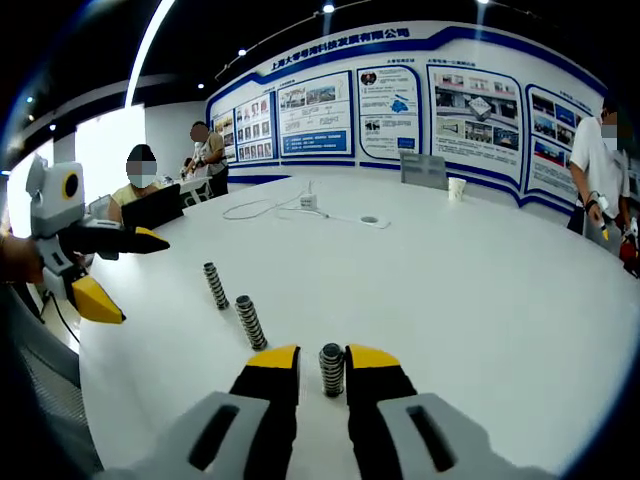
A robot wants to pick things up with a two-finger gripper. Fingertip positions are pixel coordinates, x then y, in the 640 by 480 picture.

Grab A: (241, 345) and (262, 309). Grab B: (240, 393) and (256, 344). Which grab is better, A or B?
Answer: A

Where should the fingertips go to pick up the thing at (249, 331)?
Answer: [[246, 339], [257, 313]]

